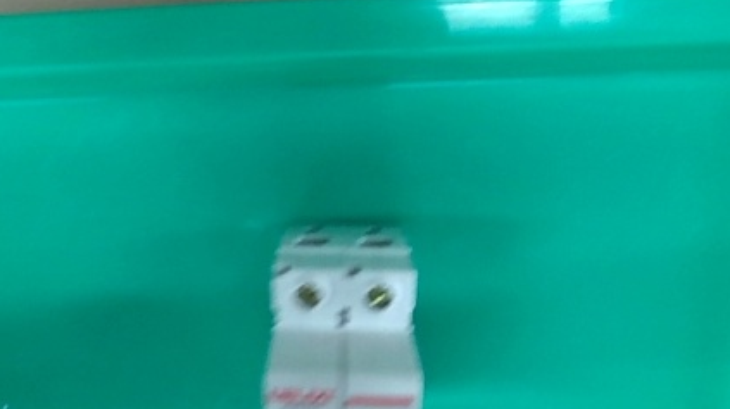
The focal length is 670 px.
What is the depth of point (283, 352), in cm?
16.0
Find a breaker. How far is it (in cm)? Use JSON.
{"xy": [342, 387], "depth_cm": 15.2}
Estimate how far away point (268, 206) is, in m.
0.204
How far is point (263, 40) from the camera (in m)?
0.156
